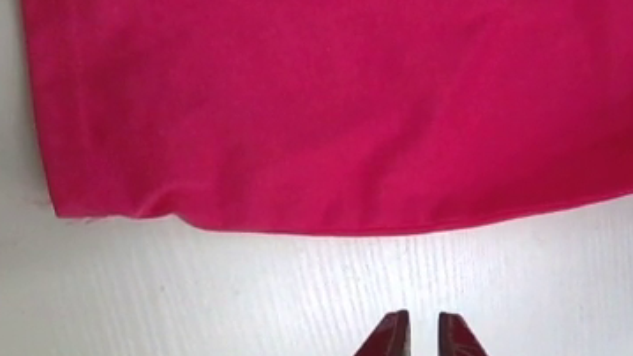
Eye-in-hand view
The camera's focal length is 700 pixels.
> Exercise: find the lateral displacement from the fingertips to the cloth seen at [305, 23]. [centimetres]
Left 3.8 cm
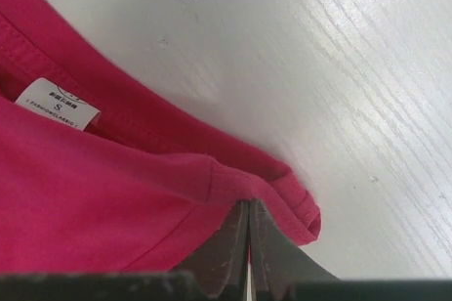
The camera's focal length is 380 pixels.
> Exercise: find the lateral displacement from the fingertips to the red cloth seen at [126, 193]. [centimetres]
Left 5.2 cm
